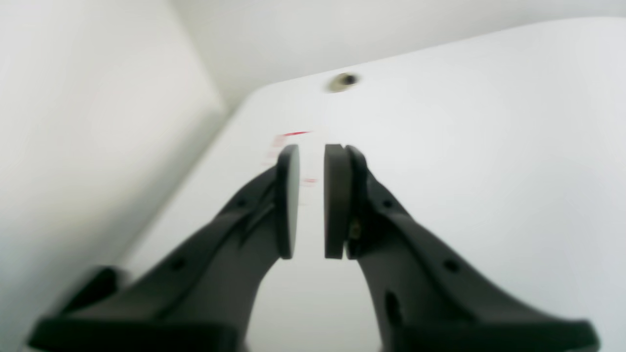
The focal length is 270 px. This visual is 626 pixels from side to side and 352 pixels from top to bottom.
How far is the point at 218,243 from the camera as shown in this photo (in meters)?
0.07

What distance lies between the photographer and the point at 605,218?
0.19 meters

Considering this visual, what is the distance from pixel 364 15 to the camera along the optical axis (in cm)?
51.7

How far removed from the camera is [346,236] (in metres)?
0.10

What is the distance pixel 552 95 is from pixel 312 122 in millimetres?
306

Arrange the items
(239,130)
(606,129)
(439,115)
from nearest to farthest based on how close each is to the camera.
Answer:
(606,129), (439,115), (239,130)

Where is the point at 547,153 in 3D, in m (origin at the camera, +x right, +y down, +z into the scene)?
(0.214, -0.023, 0.245)

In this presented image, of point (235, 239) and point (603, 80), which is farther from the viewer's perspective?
point (603, 80)

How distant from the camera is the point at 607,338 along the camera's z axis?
0.15 meters

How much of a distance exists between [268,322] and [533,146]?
0.963 ft

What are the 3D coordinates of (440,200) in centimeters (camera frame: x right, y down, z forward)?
(11.4, 2.0, 24.8)

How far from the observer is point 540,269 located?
182 millimetres

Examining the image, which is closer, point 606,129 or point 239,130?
point 606,129

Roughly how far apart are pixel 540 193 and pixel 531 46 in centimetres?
28.7

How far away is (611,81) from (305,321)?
0.40 metres

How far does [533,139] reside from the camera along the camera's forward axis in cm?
26.3

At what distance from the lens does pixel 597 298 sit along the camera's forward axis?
0.526 feet

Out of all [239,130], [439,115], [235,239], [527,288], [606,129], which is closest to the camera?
[235,239]

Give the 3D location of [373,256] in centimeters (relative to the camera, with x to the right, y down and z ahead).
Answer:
(1.8, 2.5, 8.5)

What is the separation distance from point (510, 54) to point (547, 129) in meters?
0.18

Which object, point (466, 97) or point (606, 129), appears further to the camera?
point (466, 97)

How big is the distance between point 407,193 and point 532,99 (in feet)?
0.63

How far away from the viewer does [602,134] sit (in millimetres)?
241
